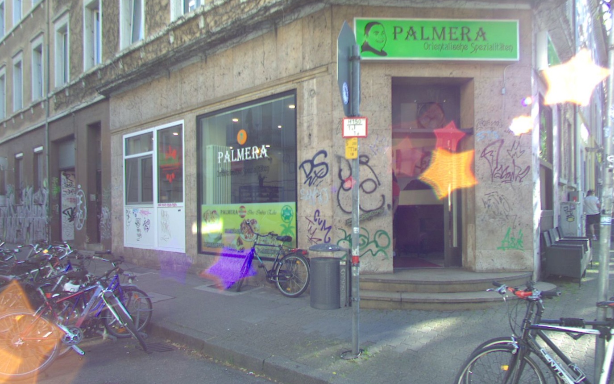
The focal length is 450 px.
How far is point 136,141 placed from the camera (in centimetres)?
1145

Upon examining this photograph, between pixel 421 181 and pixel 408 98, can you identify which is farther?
pixel 421 181

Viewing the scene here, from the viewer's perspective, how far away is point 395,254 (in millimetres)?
6656

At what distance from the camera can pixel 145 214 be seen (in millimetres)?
10426

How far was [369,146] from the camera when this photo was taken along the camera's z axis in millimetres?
6668

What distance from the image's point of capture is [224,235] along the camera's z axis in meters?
8.45

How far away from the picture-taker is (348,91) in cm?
436

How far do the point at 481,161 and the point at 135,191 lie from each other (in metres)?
8.05

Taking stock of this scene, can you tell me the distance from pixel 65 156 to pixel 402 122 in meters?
12.4

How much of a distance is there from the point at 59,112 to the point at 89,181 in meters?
3.20

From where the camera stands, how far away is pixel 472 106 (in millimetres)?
6969

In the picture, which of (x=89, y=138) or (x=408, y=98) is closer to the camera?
(x=408, y=98)

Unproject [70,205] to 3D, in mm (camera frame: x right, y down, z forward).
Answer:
(-8495, 456, 15598)

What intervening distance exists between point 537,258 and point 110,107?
411 inches

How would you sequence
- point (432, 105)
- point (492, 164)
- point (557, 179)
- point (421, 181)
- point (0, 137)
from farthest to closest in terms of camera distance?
point (0, 137), point (421, 181), point (557, 179), point (432, 105), point (492, 164)

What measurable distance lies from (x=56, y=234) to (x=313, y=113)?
12.3 meters

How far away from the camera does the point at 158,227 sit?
10.0 m

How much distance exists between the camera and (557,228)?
9.00 metres

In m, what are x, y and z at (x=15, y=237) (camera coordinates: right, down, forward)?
(-12.11, 1.83, 17.87)

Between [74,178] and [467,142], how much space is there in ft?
45.5

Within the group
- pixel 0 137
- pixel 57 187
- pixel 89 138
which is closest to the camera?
pixel 89 138

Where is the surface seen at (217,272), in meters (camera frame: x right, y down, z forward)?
(-1.75, 1.50, 8.50)

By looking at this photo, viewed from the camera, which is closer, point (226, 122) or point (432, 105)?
point (432, 105)
